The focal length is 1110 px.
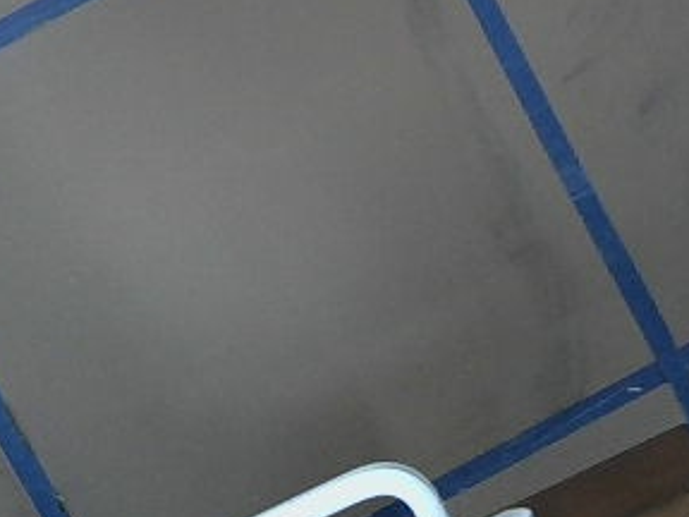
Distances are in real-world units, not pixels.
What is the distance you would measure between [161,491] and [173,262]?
0.303 ft

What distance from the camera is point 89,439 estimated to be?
0.447m

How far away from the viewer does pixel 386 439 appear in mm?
443

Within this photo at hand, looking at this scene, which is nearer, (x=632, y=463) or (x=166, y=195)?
(x=632, y=463)

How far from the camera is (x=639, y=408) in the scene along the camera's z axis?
1.435 feet

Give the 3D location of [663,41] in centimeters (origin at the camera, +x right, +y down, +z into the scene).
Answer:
(12.4, -8.4, 42.3)

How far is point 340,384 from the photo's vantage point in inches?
17.37

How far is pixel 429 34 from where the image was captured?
0.427m

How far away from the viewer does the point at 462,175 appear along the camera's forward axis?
0.431 metres

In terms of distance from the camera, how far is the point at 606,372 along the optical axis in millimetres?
437

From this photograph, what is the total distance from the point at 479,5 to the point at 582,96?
53 mm

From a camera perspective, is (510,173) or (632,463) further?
(510,173)

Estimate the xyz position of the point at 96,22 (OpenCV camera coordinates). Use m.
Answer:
(-0.095, -0.091, 0.431)

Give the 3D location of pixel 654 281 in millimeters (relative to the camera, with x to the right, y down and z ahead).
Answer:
(123, 9, 432)

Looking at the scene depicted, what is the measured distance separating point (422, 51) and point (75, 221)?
15.1 cm

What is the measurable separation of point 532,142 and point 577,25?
0.160ft

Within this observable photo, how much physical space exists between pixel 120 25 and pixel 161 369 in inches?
5.33

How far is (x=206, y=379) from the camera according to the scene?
1.454ft

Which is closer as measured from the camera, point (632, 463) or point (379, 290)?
point (632, 463)

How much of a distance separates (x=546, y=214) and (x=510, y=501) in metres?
0.116

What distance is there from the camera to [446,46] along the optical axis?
0.427 metres
